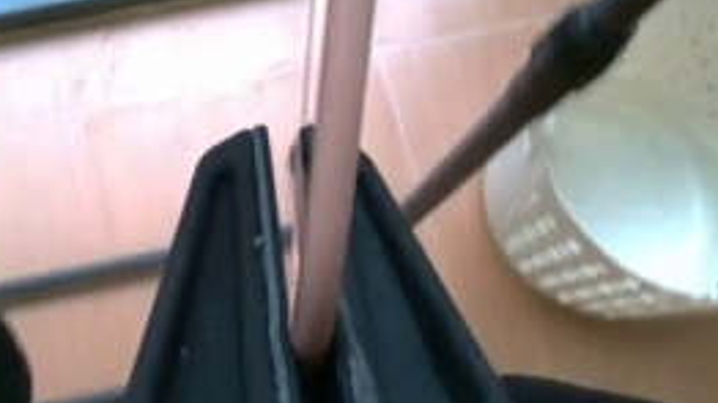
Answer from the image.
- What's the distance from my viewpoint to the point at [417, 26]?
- 112.8cm.
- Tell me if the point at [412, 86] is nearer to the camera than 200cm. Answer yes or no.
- Yes.
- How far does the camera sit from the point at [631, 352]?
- 108.5cm.
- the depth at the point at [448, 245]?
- 106.5cm.
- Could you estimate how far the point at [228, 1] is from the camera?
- 106.3cm.
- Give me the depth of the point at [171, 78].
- 104.0cm.
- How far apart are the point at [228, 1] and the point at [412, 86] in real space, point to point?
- 24.3cm.
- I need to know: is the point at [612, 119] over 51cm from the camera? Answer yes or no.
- Yes.
